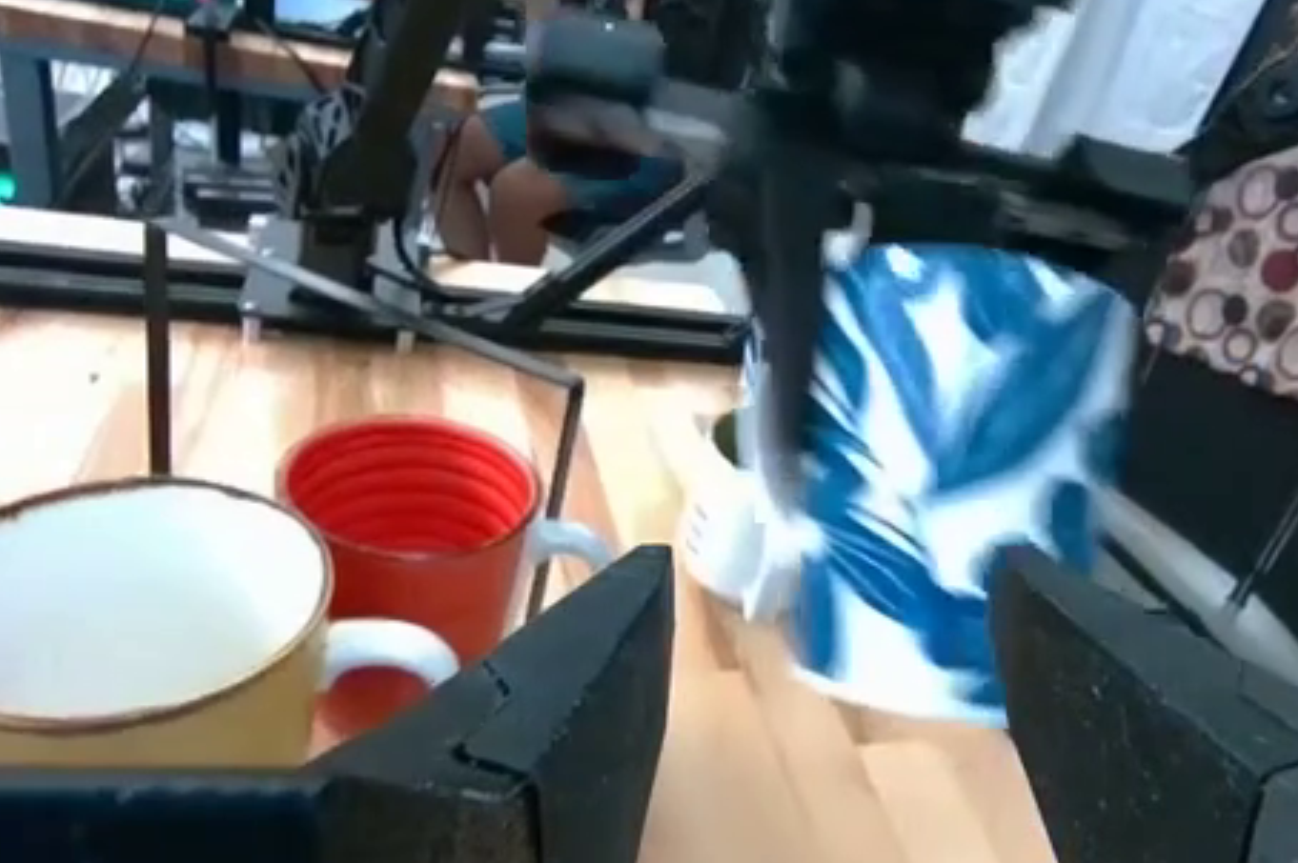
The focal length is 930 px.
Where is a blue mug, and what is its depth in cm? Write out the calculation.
Location: (979, 344)
Edges: (919, 714), (990, 251)
Size in the image = √((990 − 919)² + (714 − 251)²) = 468 px
Actual size ≈ 10.9 cm
Distance = focal length × actual size / size in the image = 930 × 10.9 / 468 = 21.7 cm
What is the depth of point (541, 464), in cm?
62.0
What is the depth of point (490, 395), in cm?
68.3
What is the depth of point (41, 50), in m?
1.429
